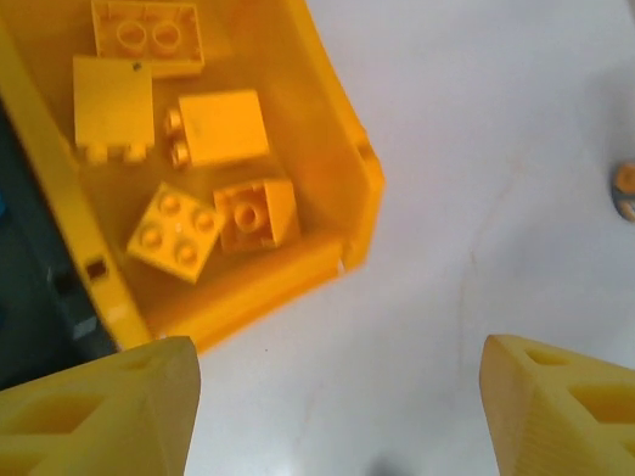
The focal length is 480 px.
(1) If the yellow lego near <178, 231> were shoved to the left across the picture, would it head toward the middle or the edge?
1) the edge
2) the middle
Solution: 1
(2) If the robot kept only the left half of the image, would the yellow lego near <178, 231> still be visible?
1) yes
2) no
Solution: 1
